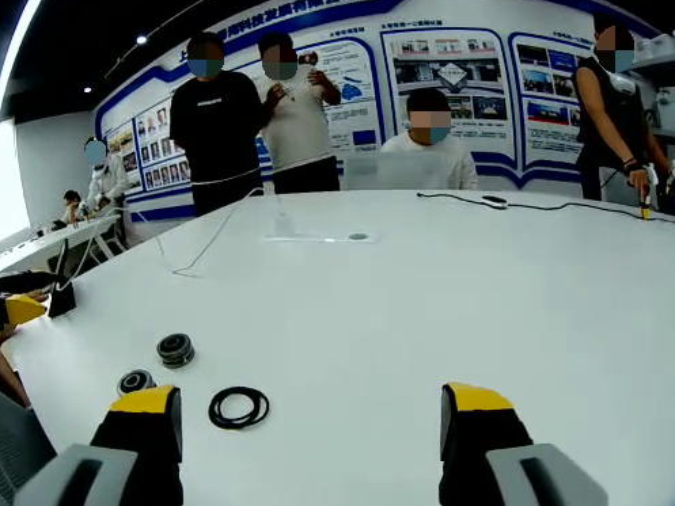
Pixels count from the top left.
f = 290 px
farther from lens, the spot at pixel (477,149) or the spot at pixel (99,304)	spot at pixel (477,149)
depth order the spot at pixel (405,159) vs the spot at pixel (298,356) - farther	spot at pixel (405,159)
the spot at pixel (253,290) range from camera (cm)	41.5
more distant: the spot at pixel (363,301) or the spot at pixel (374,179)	spot at pixel (374,179)
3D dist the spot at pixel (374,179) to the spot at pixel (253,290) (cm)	88.0
